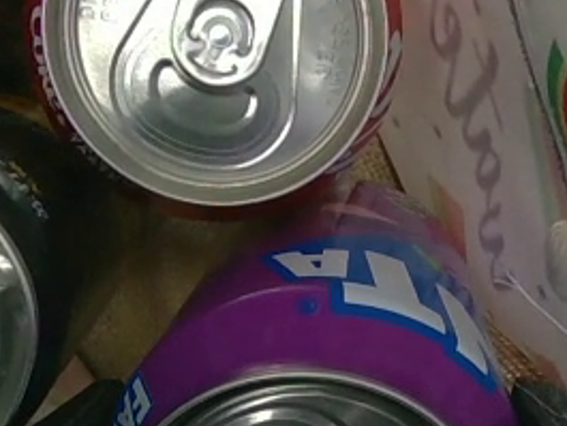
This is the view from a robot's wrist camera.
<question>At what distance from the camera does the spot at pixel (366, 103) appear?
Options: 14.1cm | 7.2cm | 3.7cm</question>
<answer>14.1cm</answer>
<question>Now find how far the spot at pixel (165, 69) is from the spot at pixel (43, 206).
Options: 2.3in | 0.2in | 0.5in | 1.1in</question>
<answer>1.1in</answer>
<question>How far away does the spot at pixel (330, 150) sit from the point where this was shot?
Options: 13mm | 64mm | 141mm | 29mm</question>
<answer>141mm</answer>
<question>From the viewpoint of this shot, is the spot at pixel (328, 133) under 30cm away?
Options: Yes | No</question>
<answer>Yes</answer>
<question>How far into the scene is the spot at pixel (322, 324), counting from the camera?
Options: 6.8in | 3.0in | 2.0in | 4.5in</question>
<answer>4.5in</answer>
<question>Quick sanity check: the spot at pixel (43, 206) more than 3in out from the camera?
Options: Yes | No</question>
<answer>Yes</answer>
